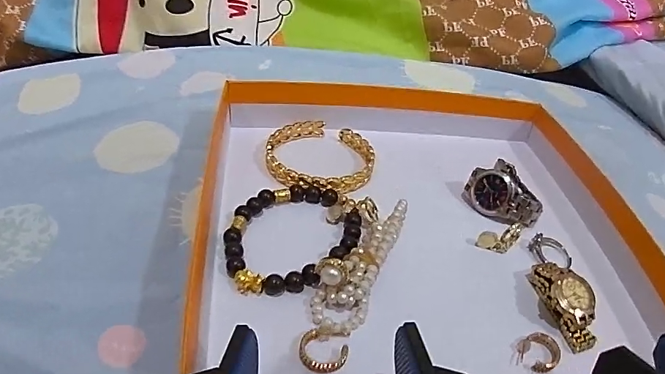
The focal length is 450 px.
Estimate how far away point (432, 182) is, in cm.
24.6
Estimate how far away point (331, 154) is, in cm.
25.4
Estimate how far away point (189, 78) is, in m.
0.311
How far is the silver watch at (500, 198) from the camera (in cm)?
24.1
